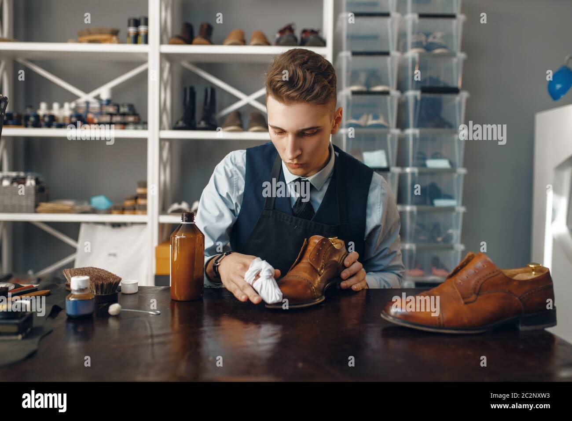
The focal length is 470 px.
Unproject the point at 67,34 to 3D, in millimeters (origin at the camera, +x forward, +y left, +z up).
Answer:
(3250, 1503, 1217)

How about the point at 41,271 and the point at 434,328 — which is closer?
the point at 434,328

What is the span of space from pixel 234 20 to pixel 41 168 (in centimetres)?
167

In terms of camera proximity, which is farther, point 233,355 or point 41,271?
point 41,271

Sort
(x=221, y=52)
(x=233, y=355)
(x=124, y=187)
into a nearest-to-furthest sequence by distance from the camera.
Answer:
(x=233, y=355), (x=221, y=52), (x=124, y=187)

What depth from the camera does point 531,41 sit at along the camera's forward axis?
3.31 metres

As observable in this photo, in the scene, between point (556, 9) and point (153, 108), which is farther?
point (556, 9)

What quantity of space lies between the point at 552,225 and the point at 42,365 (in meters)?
2.90

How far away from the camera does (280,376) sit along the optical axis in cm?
71

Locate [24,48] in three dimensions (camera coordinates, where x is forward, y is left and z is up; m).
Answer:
(2.80, 1.56, 0.96)

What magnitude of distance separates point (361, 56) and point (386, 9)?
0.33 metres

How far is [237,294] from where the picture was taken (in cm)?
112

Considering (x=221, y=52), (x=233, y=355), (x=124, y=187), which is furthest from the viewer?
(x=124, y=187)

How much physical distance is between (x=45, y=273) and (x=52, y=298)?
2250 mm

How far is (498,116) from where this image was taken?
332 centimetres

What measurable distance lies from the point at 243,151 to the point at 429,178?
157cm

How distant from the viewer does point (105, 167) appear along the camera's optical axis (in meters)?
3.27

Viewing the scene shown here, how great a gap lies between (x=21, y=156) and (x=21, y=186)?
528mm

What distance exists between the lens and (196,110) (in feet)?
10.5

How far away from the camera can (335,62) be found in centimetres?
320

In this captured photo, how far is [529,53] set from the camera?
131 inches

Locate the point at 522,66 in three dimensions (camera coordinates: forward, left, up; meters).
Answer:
(3.32, -1.67, 1.02)

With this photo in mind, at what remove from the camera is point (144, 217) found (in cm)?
282
